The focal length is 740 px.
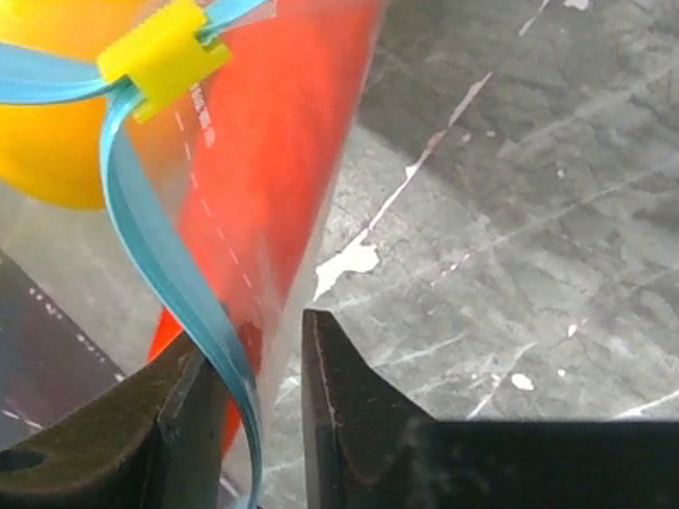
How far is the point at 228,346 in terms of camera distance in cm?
12.6

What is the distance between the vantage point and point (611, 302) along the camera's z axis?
276 millimetres

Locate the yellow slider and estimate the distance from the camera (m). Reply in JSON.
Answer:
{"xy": [162, 55], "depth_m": 0.112}

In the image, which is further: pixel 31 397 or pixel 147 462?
pixel 31 397

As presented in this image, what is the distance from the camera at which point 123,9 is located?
5.88 inches

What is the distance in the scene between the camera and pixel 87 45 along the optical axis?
0.473 feet

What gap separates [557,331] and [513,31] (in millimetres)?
112

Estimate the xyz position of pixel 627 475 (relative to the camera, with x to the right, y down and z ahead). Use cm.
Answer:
(1.3, 1.0, 3.4)

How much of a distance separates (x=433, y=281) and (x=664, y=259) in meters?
0.084

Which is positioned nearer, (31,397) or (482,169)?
(482,169)

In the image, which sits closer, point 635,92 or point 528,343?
point 635,92

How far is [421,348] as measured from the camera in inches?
12.02

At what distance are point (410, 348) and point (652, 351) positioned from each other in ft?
0.295

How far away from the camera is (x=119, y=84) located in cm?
11.2

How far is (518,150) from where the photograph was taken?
27.6cm

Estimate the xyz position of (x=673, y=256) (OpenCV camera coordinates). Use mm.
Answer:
(116, 0, 265)

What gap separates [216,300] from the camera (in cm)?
13.0

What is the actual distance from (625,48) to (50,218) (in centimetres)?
26.9
